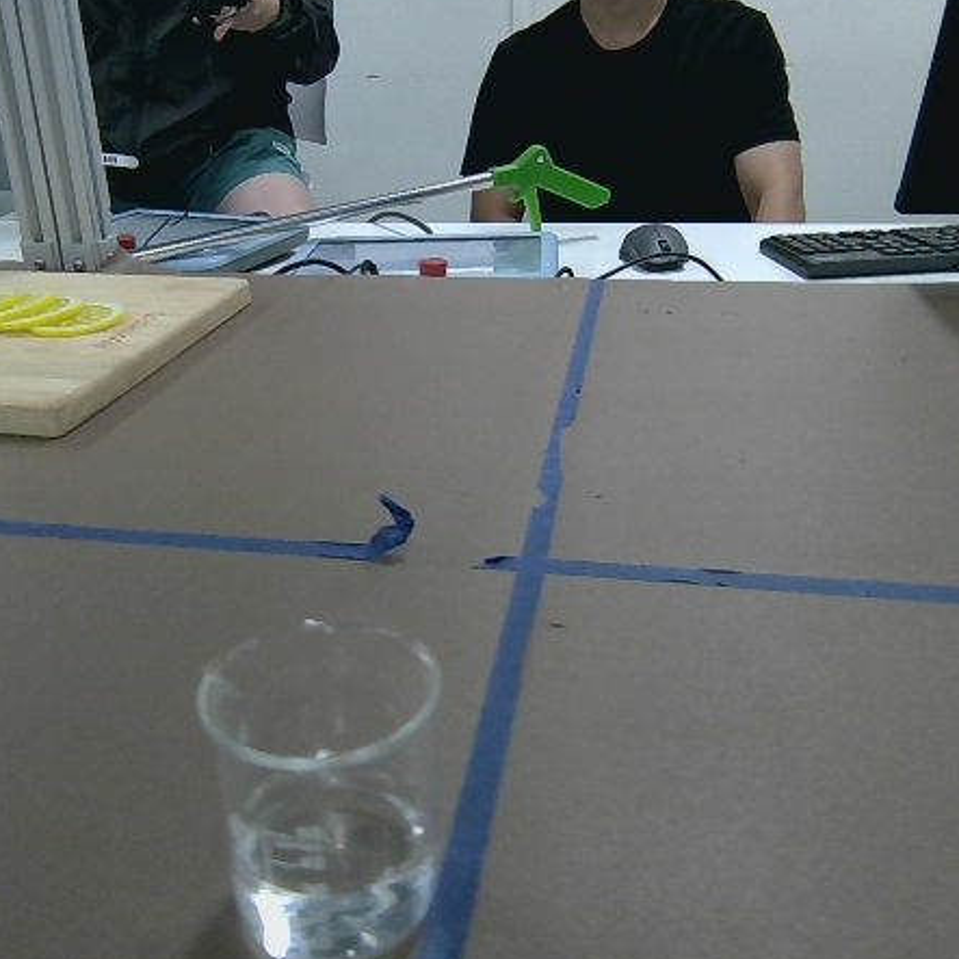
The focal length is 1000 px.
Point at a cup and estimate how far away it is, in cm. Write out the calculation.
Location: (319, 713)
Edge pixels: (222, 796), (437, 799)
Size in pixels = √((437 - 222)² + (799 - 796)²) = 215 px
Actual size ≈ 4.7 cm
Distance = focal length × actual size / size in pixels = 1000 × 4.7 / 215 = 21.9 cm
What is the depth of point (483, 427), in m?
0.481
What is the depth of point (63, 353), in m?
0.550
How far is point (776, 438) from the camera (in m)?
0.459
